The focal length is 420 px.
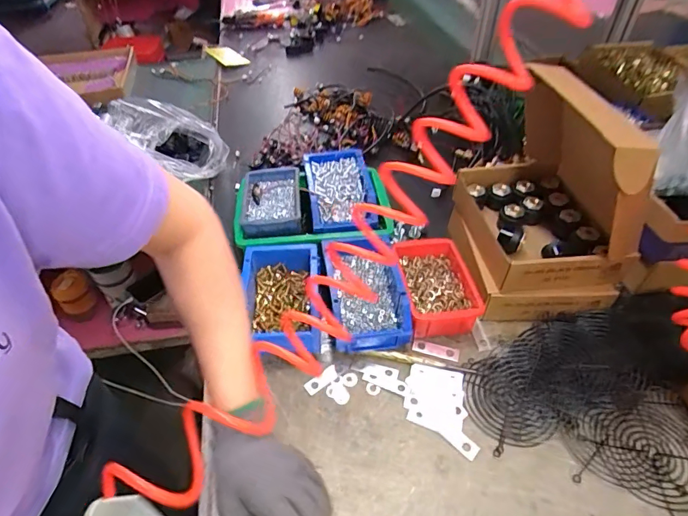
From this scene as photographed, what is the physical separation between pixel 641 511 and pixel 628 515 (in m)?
0.017

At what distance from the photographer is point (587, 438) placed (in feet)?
1.664

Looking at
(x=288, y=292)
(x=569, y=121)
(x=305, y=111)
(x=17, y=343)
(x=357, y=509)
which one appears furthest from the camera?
(x=305, y=111)

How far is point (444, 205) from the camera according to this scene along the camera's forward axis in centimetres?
80.4

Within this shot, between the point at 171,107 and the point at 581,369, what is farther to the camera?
the point at 171,107

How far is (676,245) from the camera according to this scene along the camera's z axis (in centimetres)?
59.9

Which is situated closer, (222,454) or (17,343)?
(17,343)

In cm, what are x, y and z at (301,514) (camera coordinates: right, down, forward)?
(-3.4, 20.4, 34.6)

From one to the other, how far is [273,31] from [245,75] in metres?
0.387

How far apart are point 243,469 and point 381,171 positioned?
32.1 cm

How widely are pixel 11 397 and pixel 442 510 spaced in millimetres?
413

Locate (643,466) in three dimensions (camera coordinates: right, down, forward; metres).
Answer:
(0.332, 0.230, 0.495)

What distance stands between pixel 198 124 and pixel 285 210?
1.013ft

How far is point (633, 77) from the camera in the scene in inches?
39.93

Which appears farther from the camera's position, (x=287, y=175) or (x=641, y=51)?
(x=641, y=51)

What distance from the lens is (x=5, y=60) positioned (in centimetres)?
20.4

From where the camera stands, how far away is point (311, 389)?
0.548 meters

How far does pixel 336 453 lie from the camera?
499 millimetres

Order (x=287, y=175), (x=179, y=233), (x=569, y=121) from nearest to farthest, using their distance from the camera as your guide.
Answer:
(x=179, y=233), (x=569, y=121), (x=287, y=175)

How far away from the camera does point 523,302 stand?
594 millimetres

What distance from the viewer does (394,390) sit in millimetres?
548

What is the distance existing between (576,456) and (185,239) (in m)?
0.484

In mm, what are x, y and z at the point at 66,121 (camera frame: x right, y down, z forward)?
(-161, -79, 237)
